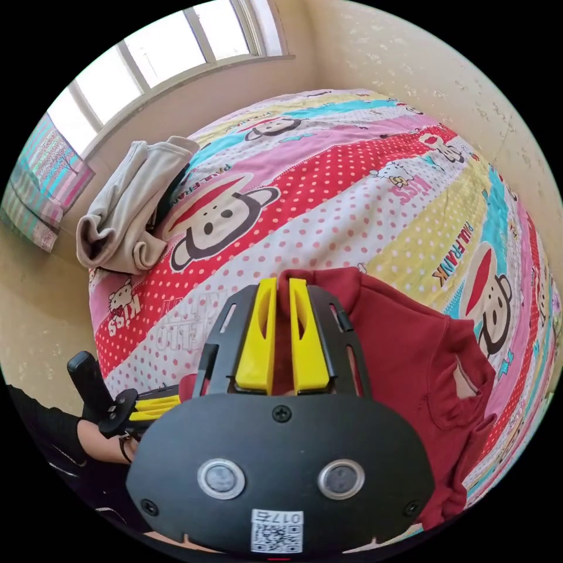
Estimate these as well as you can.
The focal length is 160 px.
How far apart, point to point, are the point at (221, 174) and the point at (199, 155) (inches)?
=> 7.0 in
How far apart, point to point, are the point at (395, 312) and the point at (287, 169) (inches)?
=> 11.0 in
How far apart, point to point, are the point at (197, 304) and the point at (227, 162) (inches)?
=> 12.5 in
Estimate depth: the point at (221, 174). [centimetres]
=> 28.1 cm
